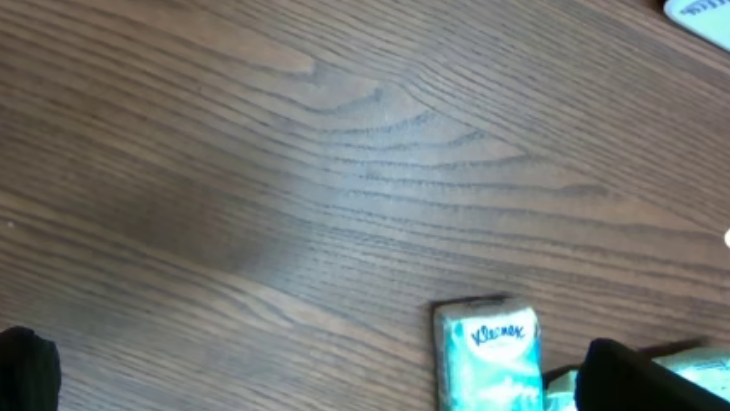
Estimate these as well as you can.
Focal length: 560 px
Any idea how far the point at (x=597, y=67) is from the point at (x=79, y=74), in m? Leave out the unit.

0.286

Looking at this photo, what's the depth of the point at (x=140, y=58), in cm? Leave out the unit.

26.9

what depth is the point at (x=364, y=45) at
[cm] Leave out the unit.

29.5

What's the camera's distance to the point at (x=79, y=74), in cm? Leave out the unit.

26.3

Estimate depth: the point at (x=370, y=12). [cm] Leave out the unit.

29.4

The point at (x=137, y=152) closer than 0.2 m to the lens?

no

